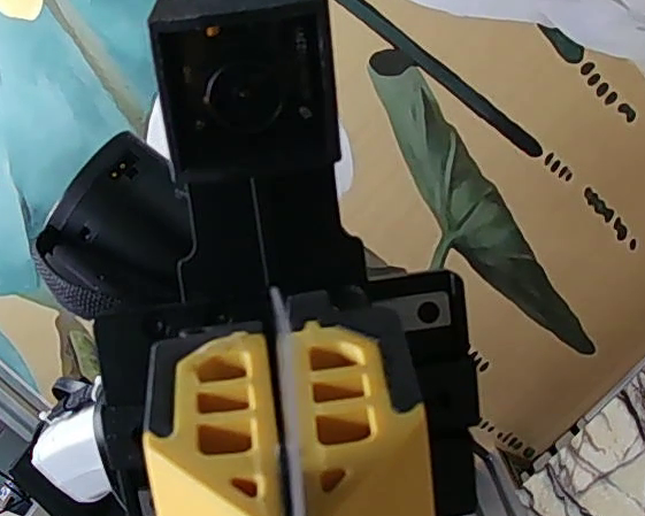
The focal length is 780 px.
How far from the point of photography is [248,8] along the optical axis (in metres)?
0.167

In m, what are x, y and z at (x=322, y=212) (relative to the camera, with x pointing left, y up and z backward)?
(0.000, 0.013, -0.211)

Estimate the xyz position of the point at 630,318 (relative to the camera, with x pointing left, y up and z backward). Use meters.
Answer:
(-0.311, -0.063, -0.736)

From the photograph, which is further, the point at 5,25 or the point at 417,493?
the point at 5,25

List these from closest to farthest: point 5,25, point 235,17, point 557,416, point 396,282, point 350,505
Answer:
point 350,505 → point 235,17 → point 396,282 → point 5,25 → point 557,416

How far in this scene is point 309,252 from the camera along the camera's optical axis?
0.215m

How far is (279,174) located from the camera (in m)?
0.204

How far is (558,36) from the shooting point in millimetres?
665

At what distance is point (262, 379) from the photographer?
157 millimetres

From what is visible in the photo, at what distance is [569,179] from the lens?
0.700 metres

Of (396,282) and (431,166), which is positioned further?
(431,166)

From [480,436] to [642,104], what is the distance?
37.0 centimetres

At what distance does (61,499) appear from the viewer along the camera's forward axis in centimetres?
48.1

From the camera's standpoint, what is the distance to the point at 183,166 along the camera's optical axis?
18.6cm

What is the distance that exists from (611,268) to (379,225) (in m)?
0.235

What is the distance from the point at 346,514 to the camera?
130 mm

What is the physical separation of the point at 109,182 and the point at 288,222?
0.285ft

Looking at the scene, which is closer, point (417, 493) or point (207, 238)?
point (417, 493)

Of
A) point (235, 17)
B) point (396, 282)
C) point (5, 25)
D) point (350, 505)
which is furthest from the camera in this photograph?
point (5, 25)

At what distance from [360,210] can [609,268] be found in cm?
25.4

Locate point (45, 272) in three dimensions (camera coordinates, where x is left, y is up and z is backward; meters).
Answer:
(0.108, -0.006, -0.288)

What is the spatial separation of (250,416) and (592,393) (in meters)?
0.685

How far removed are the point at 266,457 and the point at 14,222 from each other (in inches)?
24.86
